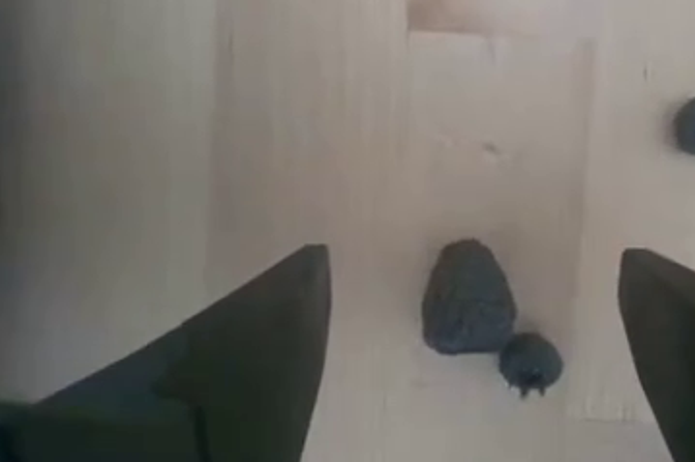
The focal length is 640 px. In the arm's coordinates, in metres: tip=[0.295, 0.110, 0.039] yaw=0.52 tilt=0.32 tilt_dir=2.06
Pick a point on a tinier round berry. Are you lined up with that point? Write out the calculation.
Tinier round berry: pixel (529, 364)
Spot straight below the gripper: (466, 253)
Offset right in the picture ≈ 0.015 m
Offset up in the picture ≈ -0.027 m
Picture right, in the arm's axes = (cos(yaw), sin(yaw)) = (cos(0.52), sin(0.52)) = (0.868, 0.497)
Picture up, in the arm's axes = (-sin(yaw), cos(yaw)) = (-0.497, 0.868)
Move = offset right × picture right + offset up × picture up = 0.015 × (0.868, 0.497) + (-0.027) × (-0.497, 0.868) = (0.026, -0.016) m
Target = tip + move = (0.295, 0.110) + (0.026, -0.016) = (0.321, 0.094) m
Length of the move = √(0.026² + (-0.016)²) = 0.031 m
Lined up (within 0.02 m)? 0.031 ≥ 0.02, so no
